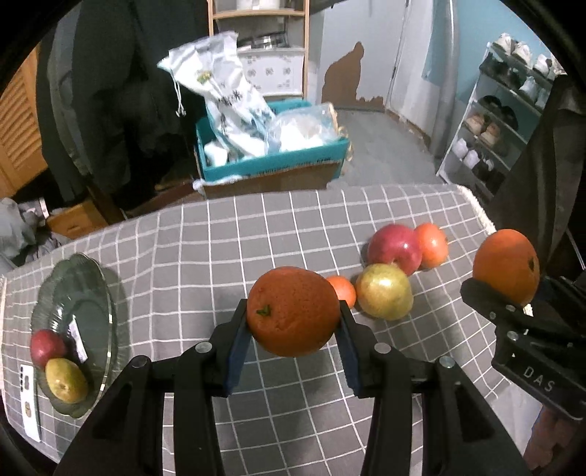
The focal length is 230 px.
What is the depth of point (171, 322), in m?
0.219
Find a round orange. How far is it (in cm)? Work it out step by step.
Location: (344, 288)
Endpoints: (335, 275), (353, 305)
Size in pixels = sqrt((353 - 335)^2 + (305 - 275)^2) = 35 px
Physical size ≈ 3.9 cm
Depth = focal length * physical size / size in pixels = 230 * 3.9 / 35 = 25.6 cm
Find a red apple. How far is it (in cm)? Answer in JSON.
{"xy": [395, 243], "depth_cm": 24.9}
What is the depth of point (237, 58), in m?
0.408
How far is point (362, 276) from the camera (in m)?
0.236
